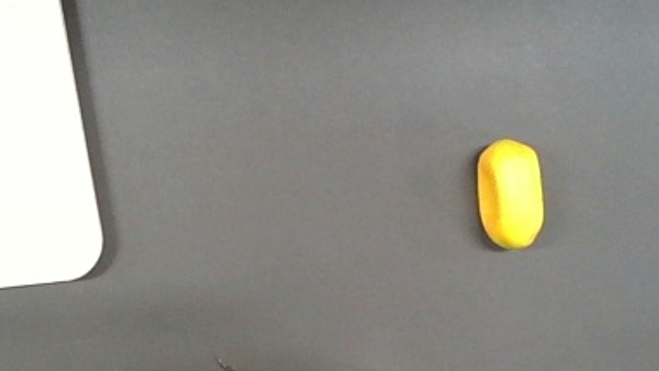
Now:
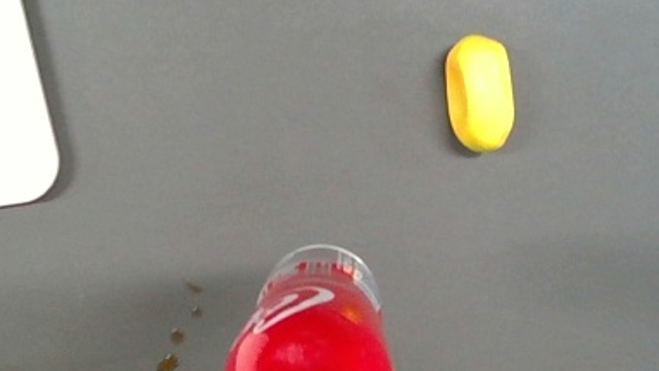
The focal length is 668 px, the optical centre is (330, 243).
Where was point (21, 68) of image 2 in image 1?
[72, 154]
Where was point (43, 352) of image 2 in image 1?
out of view
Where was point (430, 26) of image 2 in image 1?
[463, 127]
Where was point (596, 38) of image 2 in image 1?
[622, 142]
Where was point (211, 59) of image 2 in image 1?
[253, 151]
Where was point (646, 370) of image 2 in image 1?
out of view
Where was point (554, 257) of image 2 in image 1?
[579, 350]
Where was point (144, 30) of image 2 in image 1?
[190, 122]
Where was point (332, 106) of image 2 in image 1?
[366, 199]
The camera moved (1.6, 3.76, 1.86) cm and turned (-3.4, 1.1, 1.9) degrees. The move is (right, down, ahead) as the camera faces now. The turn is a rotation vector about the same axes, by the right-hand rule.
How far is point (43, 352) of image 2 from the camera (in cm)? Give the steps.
Match in image 1: out of view, so can't triangulate
Depth by eye: about 55.5 cm
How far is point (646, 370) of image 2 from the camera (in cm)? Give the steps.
Match in image 1: out of view, so can't triangulate
Depth by eye: about 56.3 cm
